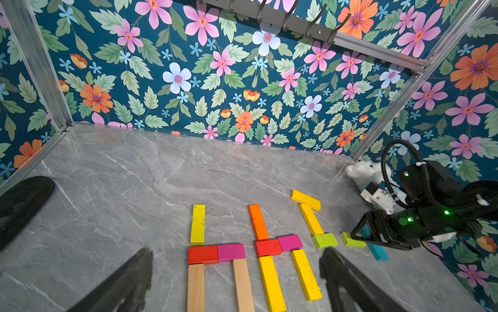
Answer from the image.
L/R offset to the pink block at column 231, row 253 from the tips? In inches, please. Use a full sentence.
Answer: To line the gripper up with the pink block at column 231, row 253, it needs to move 0.8 inches to the left.
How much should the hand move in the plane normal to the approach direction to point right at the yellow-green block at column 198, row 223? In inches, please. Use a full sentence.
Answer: The alignment correction needed for the yellow-green block at column 198, row 223 in the end effector's frame is 3.8 inches to the left and 8.8 inches down.
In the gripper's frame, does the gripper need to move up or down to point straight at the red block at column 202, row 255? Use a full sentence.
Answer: For pointing at the red block at column 202, row 255, the required vertical shift in the tool frame is down.
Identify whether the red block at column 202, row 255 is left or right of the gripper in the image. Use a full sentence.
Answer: The red block at column 202, row 255 lies to the gripper's left.
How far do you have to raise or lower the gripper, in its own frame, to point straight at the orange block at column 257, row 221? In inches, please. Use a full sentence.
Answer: The TCP, moving up or down in the gripper frame to center on the orange block at column 257, row 221, needs to go 10.0 inches down.
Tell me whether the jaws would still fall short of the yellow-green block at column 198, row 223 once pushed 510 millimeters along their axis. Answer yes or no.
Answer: no
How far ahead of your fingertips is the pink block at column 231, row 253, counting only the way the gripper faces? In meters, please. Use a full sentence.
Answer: The pink block at column 231, row 253 lies ahead of the gripper tips, along the gripper axis, by 0.186 meters.
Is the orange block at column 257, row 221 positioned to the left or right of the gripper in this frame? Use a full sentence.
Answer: Measured against the claw, the orange block at column 257, row 221 lies right.
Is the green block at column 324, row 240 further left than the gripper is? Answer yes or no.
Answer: no
